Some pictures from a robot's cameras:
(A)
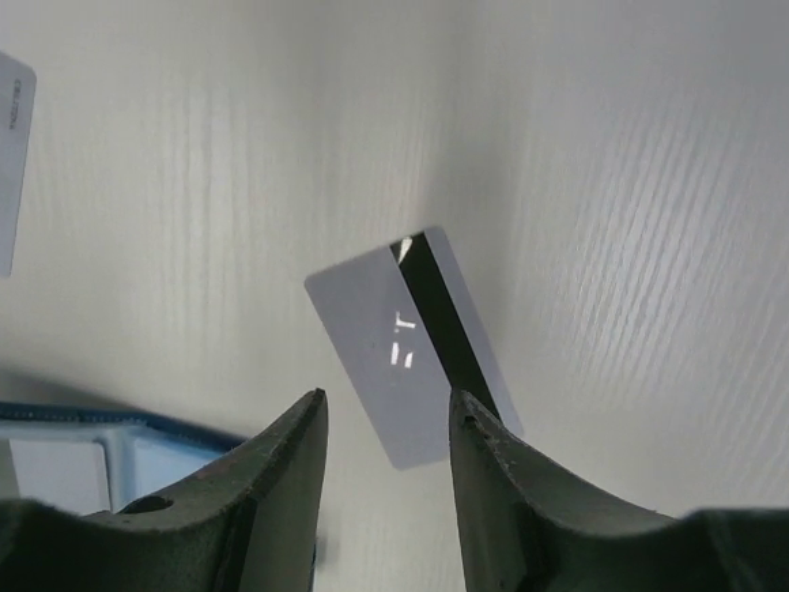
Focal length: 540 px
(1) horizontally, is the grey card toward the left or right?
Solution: left
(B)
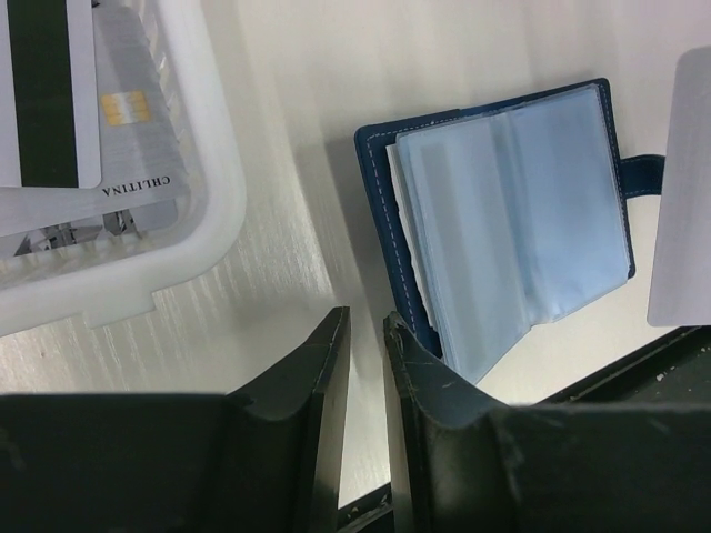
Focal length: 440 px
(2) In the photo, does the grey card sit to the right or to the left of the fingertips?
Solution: right
